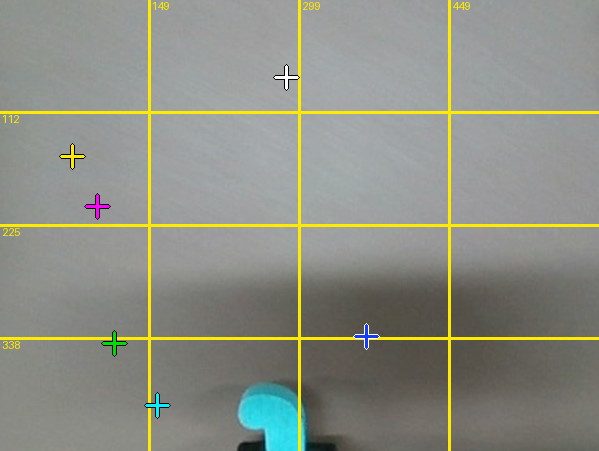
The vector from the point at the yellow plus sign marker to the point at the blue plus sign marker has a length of 8.8 centimetres.
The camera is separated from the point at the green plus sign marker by 16.8 centimetres.
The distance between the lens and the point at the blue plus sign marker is 16.1 centimetres.
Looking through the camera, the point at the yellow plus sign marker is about 16.9 centimetres away.
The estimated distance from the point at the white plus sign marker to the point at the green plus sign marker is 8.1 centimetres.
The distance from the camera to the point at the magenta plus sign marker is 16.9 centimetres.
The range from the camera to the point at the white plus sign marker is 16.3 centimetres.
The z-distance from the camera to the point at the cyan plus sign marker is 16.7 centimetres.
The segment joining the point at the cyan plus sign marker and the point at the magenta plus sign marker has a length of 5.3 centimetres.
